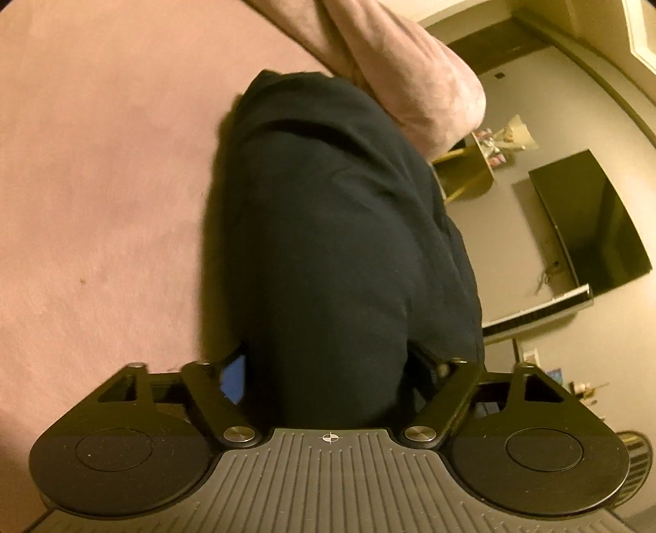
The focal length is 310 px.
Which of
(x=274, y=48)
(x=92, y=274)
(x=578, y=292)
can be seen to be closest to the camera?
(x=92, y=274)

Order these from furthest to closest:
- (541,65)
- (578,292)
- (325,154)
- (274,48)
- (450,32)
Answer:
(450,32) > (541,65) > (578,292) > (274,48) > (325,154)

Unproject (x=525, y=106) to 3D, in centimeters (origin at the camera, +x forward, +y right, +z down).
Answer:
(190.2, 166.7, -140.9)

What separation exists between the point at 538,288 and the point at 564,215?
19.61 inches

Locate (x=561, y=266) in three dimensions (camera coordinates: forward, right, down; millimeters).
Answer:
(1470, 1422, -42)

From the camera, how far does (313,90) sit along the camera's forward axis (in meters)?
0.178

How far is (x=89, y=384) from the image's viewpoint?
0.103m

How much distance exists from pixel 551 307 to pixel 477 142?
3.845ft

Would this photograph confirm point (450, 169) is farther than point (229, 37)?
Yes

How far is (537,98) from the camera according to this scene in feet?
6.007

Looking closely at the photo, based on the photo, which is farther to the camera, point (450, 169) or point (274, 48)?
point (450, 169)

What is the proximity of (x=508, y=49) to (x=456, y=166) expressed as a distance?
69.87 inches

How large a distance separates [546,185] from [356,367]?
7.061 ft

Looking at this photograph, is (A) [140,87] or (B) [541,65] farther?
(B) [541,65]

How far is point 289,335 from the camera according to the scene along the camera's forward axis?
4.71 inches

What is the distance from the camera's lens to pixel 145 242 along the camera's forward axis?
0.497ft

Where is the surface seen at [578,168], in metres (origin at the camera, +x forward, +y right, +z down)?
(1.433, 1.660, -0.696)

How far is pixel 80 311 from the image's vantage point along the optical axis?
4.36 inches

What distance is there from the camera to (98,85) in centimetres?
14.1

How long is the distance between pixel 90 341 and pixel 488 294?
6.596 feet

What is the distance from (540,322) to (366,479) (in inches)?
63.33

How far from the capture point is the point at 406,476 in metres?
0.049

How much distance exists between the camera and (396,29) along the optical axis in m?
0.441
